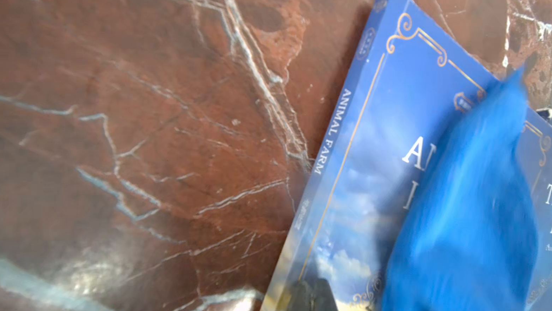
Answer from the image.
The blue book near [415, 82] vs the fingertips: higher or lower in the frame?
In the frame, the blue book near [415, 82] appears higher than the fingertips.
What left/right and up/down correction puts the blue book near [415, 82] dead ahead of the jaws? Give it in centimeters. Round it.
Go 5 cm right and 7 cm up.
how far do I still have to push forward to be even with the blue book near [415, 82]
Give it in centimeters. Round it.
5 cm forward.
